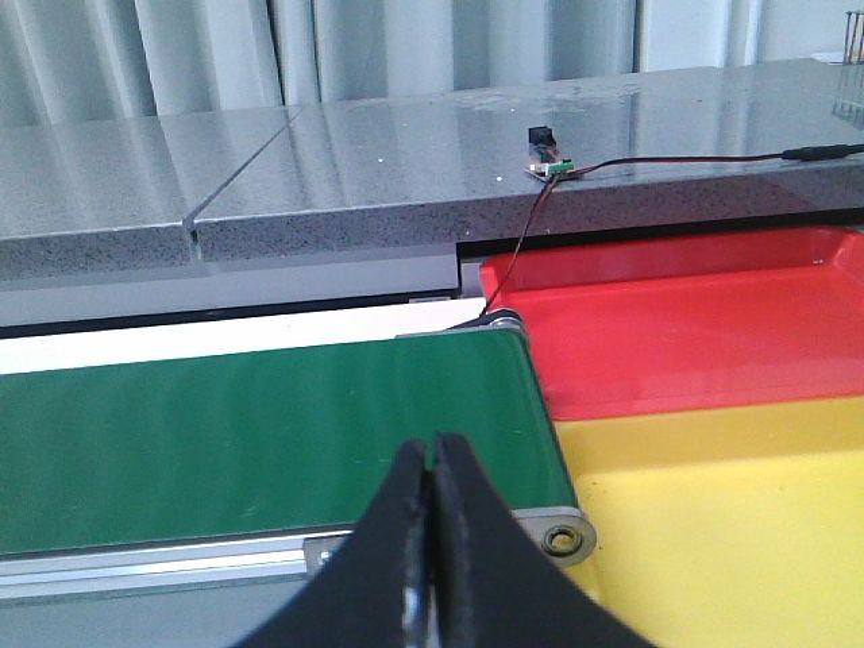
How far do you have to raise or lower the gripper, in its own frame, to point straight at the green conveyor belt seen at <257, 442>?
Go 102 millimeters down.

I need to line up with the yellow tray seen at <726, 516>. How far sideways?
Should be 147 millimeters right.

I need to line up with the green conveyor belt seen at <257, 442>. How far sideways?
Should be 86 millimeters left.

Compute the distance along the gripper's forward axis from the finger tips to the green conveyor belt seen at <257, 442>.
About 179 millimeters, forward only.

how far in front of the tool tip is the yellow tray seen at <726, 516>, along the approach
That'd be 184 millimeters.

